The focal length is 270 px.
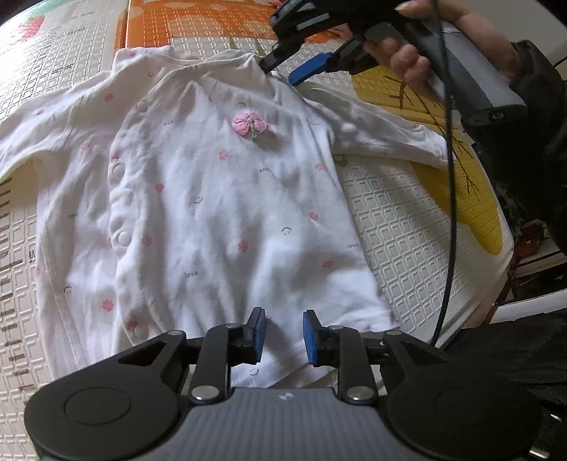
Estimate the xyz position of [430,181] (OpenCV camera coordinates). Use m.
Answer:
(0.191, -0.091, 0.303)

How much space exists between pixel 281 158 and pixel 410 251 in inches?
6.19

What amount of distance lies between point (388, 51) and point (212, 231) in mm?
179

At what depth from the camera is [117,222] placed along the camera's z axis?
146mm

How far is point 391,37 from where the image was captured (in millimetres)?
133

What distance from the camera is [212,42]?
242 millimetres

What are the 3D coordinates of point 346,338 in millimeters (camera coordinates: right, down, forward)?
(23, 32, 93)

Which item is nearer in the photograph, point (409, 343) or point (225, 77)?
point (409, 343)

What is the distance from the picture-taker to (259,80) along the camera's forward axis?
220mm

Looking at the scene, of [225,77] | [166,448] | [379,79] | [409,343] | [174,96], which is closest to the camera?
[166,448]

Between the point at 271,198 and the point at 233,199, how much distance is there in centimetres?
2.9

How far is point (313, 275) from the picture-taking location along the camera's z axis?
0.190 metres

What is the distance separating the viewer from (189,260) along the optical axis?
0.508 feet

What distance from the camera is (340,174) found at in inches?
9.47

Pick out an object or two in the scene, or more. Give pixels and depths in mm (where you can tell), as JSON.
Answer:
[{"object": "pink crochet flower", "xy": [248, 123], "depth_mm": 195}, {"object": "black cable", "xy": [453, 213]}, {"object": "play mat", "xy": [408, 220], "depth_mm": 260}]

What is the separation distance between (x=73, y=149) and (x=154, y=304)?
13.4cm

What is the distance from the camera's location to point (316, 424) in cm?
4.8

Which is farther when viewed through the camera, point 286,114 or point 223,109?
point 286,114
